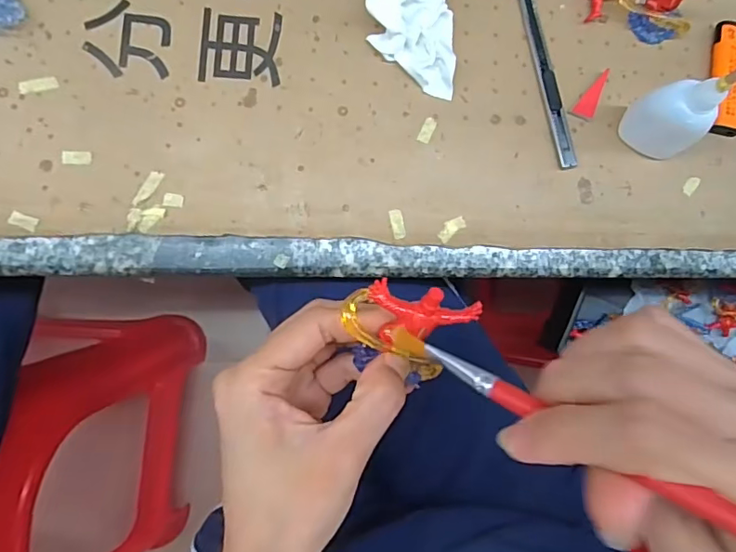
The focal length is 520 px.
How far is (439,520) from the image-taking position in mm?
394

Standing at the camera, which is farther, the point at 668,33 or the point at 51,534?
the point at 51,534

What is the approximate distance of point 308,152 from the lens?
331 mm

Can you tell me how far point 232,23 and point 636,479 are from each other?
33.3cm

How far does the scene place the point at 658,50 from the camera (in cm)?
33.0

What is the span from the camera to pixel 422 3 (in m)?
0.313

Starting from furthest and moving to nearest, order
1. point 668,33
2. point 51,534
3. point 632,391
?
point 51,534 > point 668,33 > point 632,391

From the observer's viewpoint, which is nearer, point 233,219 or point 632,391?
point 632,391

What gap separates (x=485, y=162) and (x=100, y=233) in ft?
0.786

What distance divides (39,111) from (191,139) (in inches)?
3.51

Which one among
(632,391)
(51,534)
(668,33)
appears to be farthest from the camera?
(51,534)

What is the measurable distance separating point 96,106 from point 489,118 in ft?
0.800

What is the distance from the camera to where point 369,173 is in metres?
0.331

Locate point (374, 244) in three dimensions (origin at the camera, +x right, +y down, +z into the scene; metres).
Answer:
(0.006, -0.021, 0.339)

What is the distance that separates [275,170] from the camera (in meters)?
0.332

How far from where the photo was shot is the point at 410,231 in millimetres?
331

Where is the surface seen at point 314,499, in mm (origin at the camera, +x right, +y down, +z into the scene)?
(-18, 84, 215)

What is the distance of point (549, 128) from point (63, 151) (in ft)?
0.988

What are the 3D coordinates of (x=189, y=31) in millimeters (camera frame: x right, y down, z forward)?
(-111, -156, 335)

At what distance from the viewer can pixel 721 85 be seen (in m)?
0.243

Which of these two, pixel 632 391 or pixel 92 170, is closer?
pixel 632 391

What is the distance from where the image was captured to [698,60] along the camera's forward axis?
0.329 metres

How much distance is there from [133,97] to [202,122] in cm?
4.3
